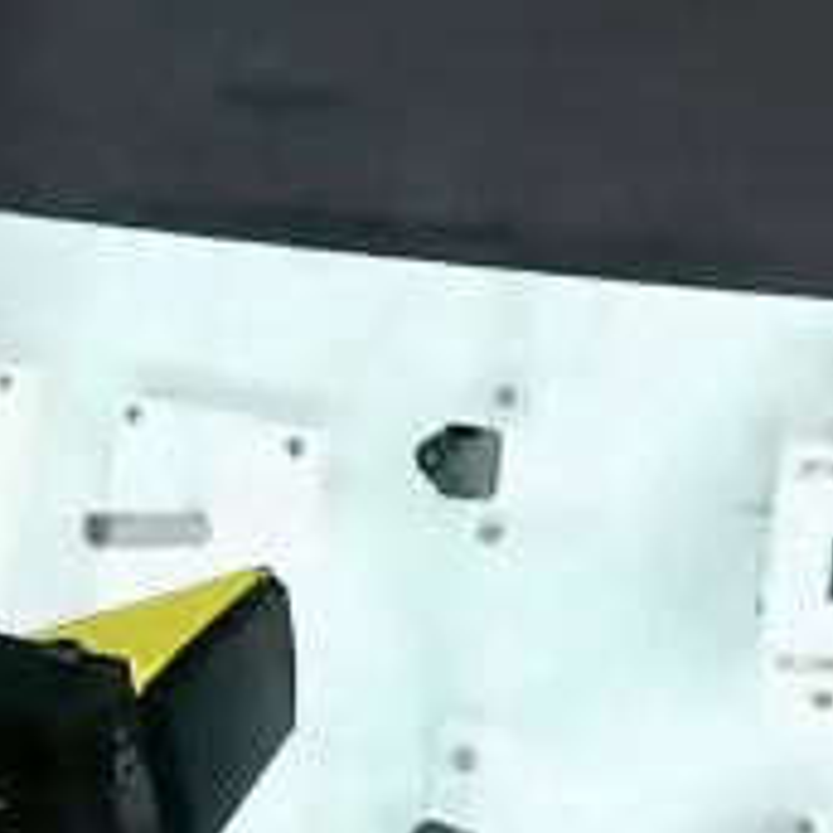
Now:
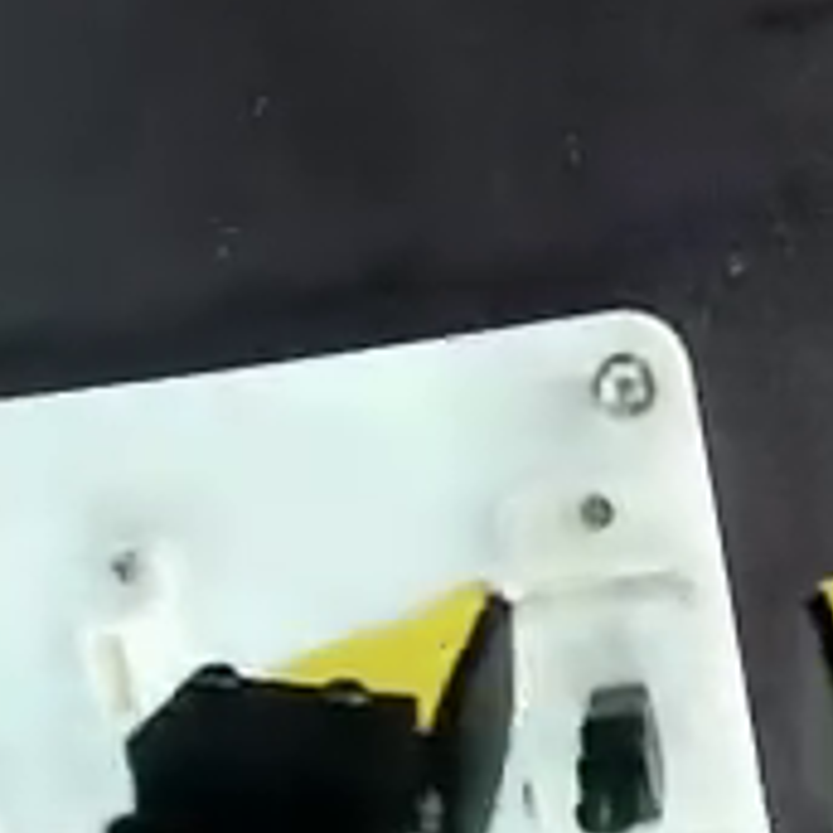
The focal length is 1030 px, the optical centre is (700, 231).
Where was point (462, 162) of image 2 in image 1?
[810, 183]
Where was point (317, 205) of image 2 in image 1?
[701, 187]
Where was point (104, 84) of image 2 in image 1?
[555, 64]
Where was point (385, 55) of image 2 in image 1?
[770, 98]
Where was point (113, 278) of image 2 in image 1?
[535, 200]
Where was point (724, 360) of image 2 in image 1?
out of view
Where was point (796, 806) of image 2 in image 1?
out of view
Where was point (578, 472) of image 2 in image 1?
out of view
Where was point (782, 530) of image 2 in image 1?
out of view
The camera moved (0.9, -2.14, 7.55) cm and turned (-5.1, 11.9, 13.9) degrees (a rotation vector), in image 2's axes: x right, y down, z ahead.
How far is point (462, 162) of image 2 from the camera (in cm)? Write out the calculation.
Same point in image 1: (810, 183)
Lens distortion: small
Without the rotation = (810, 183) rotated by (5.1, -11.9, -13.9) degrees = (571, 92)
Disparity in x = 571 - 462 = 109 px
Pixels from centre = 571 - 700 = -129 px
Depth = (focal length * move right - pixels from centre * move ahead) / disparity = (1030 * 0.9 - (-129) * 7.55) / 109 = (927 - (-973.95)) / 109 = 1900.95 / 109 = 17.4 cm
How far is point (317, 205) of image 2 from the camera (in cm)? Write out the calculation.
Same point in image 1: (701, 187)
Lens distortion: too large to triangulate
Depth: about 16.3 cm
